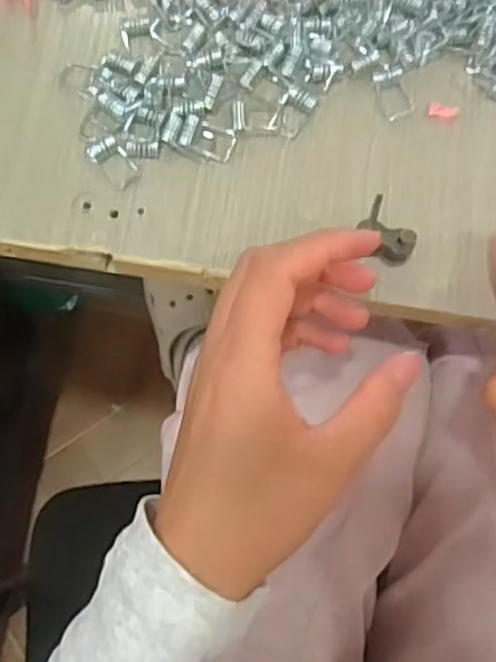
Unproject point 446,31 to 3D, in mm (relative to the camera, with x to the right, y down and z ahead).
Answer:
(87, -131, 312)

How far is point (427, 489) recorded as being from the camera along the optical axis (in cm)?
36.1

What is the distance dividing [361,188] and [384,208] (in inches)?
0.54

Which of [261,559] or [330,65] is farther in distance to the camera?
[330,65]

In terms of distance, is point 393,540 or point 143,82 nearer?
point 143,82

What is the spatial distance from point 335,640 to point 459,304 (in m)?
0.188

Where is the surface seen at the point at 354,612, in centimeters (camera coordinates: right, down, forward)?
(5.4, 14.4, 36.0)

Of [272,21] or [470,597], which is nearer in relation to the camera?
[272,21]

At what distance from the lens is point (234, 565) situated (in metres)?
0.223

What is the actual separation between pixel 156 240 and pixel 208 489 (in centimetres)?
10.9

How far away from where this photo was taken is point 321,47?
0.308 m

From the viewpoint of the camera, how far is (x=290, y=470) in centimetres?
22.6

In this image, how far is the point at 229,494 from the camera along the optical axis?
0.722ft

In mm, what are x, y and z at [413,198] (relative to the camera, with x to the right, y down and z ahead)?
(70, -56, 300)

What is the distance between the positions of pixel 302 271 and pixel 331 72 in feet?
0.391

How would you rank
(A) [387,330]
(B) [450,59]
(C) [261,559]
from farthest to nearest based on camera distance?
(A) [387,330] > (B) [450,59] > (C) [261,559]

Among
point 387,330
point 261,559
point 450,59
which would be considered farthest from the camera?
point 387,330

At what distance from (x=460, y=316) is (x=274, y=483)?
113 millimetres

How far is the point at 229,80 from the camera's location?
0.986ft

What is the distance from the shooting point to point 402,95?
31.1 cm

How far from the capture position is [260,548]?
8.86 inches

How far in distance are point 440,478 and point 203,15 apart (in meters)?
0.246

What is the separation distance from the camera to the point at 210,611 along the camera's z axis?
8.85 inches
